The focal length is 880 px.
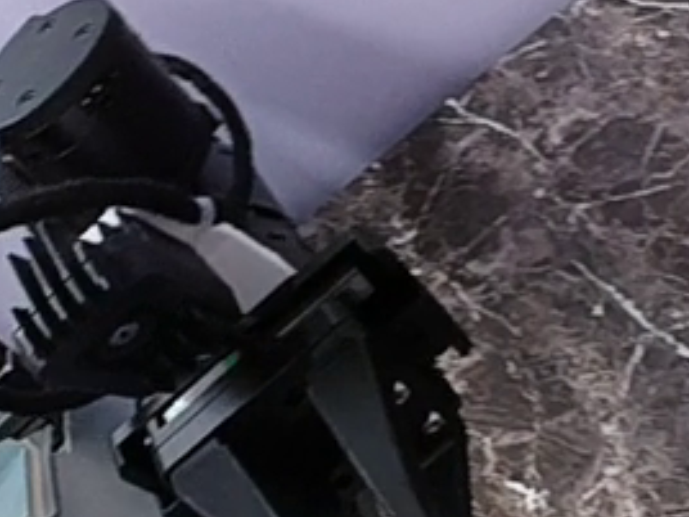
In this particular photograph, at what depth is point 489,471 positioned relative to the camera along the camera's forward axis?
47.0cm

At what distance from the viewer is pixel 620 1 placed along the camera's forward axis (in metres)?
0.68

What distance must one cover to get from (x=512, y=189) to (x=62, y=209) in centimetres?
47.3

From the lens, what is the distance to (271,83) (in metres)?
0.74

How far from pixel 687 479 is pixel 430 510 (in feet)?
0.77

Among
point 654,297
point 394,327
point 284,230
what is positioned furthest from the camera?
point 654,297

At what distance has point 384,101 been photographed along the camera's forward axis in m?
0.77

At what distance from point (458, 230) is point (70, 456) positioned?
423mm

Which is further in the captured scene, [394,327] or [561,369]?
[561,369]

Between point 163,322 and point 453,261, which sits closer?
point 163,322

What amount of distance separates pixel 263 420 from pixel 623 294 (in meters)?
0.31

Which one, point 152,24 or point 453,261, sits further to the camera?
point 152,24

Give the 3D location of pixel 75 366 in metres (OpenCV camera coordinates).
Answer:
(-0.057, 0.022, 0.179)

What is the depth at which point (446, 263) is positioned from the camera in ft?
2.00

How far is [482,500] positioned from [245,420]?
264mm

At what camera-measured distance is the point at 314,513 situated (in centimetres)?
24.9

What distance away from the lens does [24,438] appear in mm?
884

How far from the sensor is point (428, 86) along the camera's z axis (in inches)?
30.60

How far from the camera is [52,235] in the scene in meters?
0.17

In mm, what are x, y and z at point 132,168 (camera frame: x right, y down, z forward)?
(-65, -28, 264)

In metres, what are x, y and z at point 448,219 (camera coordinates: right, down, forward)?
(0.075, -0.028, 0.638)

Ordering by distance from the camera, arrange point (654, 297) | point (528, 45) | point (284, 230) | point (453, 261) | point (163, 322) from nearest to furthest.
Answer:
1. point (163, 322)
2. point (284, 230)
3. point (654, 297)
4. point (453, 261)
5. point (528, 45)

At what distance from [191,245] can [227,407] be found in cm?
4.7
